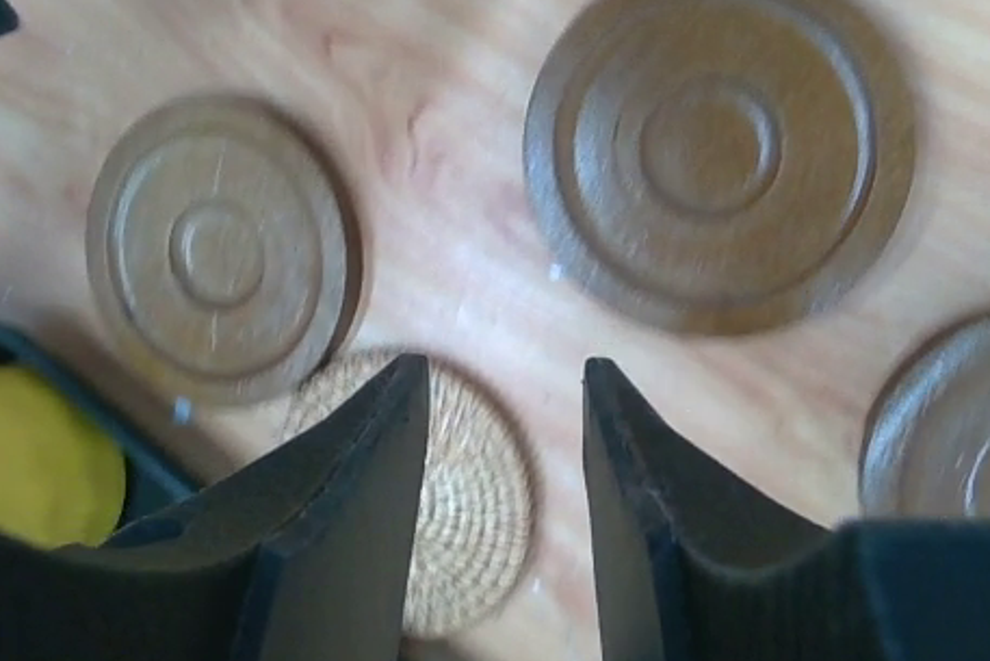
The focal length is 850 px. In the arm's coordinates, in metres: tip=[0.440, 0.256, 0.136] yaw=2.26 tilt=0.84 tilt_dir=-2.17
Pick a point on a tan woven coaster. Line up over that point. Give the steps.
Tan woven coaster: at (475, 490)
Going straight down, the gripper lands at: (624, 307)
Gap right in the picture ≈ -0.053 m
Gap up in the picture ≈ -0.065 m
Picture right, in the arm's axes = (cos(yaw), sin(yaw)) = (cos(2.26), sin(2.26)) = (-0.636, 0.772)
Picture up, in the arm's axes = (-sin(yaw), cos(yaw)) = (-0.772, -0.636)
Move = gap right · picture right + gap up · picture up = -0.053 · (-0.636, 0.772) + (-0.065) · (-0.772, -0.636) = (0.084, 0.000) m
New position = tip + move = (0.440, 0.256) + (0.084, 0.000) = (0.524, 0.256) m
Length of the move = √(0.084² + 0.000²) = 0.084 m
Lined up before moving (within 0.02 m)? 0.084 ≥ 0.02, so no
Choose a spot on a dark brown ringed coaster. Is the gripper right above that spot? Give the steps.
Dark brown ringed coaster: at (222, 263)
Going straight down, the gripper lands at: (624, 307)
Gap right in the picture ≈ -0.149 m
Gap up in the picture ≈ 0.009 m
Picture right, in the arm's axes = (cos(yaw), sin(yaw)) = (cos(2.26), sin(2.26)) = (-0.636, 0.772)
Picture up, in the arm's axes = (-sin(yaw), cos(yaw)) = (-0.772, -0.636)
Move = gap right · picture right + gap up · picture up = -0.149 · (-0.636, 0.772) + 0.009 · (-0.772, -0.636) = (0.088, -0.121) m
New position = tip + move = (0.440, 0.256) + (0.088, -0.121) = (0.528, 0.135) m
Length of the move = √(0.088² + (-0.121)²) = 0.150 m
Lined up (within 0.02 m)? 0.150 ≥ 0.02, so no
